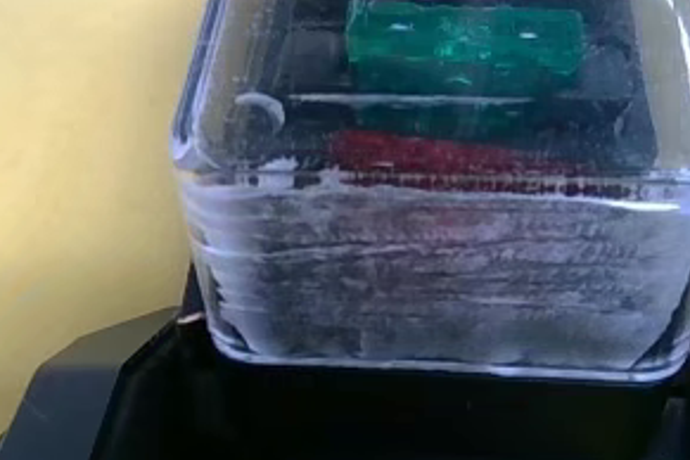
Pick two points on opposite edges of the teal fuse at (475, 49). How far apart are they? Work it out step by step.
True size ≈ 1.9 cm
Edge pixels: (346, 47), (581, 52)
Apparent size = √((581 - 346)² + (52 - 47)²) = 235 px
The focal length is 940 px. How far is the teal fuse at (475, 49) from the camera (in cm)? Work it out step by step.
Depth = focal length × true size / apparent size = 940 × 1.9 / 235 = 7.6 cm
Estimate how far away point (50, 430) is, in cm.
6.9
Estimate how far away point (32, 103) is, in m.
0.126
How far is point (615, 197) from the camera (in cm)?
6.4
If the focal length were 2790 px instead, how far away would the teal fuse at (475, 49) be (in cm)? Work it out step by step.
Depth = focal length × true size / apparent size = 2790 × 1.9 / 235 = 22.6 cm
